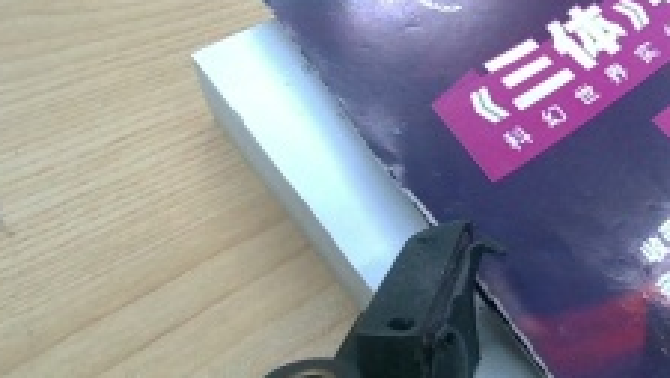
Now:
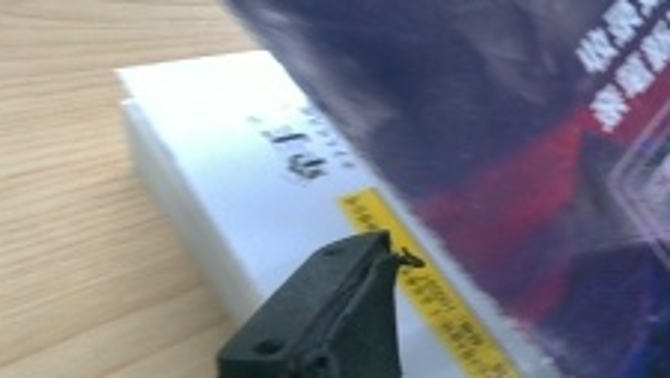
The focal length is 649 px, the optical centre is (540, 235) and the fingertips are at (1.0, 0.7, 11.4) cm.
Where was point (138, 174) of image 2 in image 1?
[218, 125]
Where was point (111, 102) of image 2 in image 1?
[188, 64]
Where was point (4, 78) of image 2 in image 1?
[99, 56]
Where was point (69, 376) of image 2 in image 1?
[182, 309]
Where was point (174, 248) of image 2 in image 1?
[257, 189]
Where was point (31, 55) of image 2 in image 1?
[118, 31]
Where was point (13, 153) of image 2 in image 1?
[113, 120]
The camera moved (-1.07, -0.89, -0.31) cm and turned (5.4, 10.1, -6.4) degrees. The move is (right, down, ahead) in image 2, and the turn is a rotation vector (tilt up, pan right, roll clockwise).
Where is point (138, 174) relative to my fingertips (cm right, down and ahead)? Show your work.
Match in image 1: (218, 125)
Lens distortion: small
With the camera's turn undone = (218, 125) rotated by (-5.4, -10.1, 6.4) degrees = (80, 133)
Shift in x = 80 − 138 = -58 px
Pixels from centre = 80 − 540 = -460 px
Depth = (focal length × move right − pixels from centre × move ahead) / shift = (649 × (-1.07) − (-460) × (-0.31)) / (-58) = (-694.43 − 142.6) / (-58) = -837.03 / (-58) = 14.4 cm
Right of the camera = (x − centre x) × depth / focal length = (138 − 540) × 14.4 / 649 = -8.9 cm
Down from the camera = (y − centre y) × depth / focal length = (174 − 235) × 14.4 / 649 = -1.4 cm
From the fingertips = (right, down, depth) − fingertips = (-8.9, -1.4, 14.4) − (1.0, 0.7, 11.4) = (-9.9, -2.1, 3.0) cm
Between the fingers? no
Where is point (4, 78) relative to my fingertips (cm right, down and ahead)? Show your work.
Match in image 1: (99, 56)
Lens distortion: small
With the camera's turn undone = (99, 56) rotated by (-5.4, -10.1, 6.4) degrees = (-53, 39)
Shift in x = -53 − 4 = -57 px
Pixels from centre = -53 − 540 = -593 px
Depth = (focal length × move right − pixels from centre × move ahead) / shift = (649 × (-1.07) − (-593) × (-0.31)) / (-57) = (-694.43 − 183.83) / (-57) = -878.26 / (-57) = 15.4 cm
Right of the camera ≈ -12.9 cm
Down from the camera ≈ -3.8 cm
From the fingertips = (right, down, depth) − fingertips = (-12.9, -3.8, 15.4) − (1.0, 0.7, 11.4) = (-13.9, -4.5, 4.0) cm
Between the fingers? no
